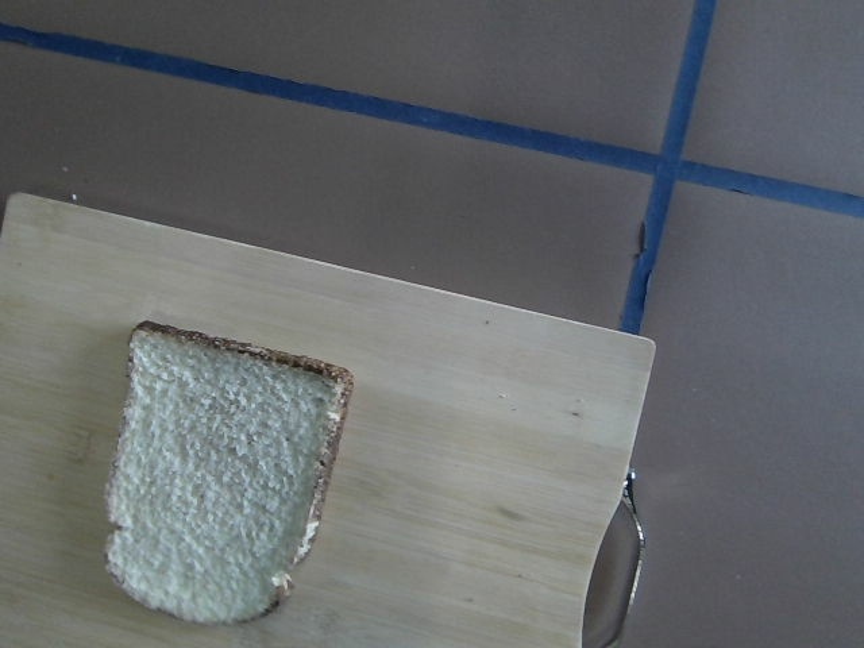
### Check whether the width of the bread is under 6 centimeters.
no

